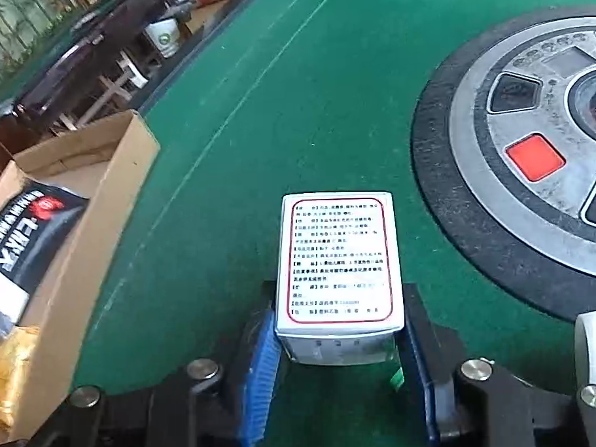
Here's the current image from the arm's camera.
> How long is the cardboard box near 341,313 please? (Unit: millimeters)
53 mm.
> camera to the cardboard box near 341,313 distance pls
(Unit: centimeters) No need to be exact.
10 cm.
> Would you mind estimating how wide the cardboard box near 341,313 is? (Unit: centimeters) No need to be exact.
3 cm.
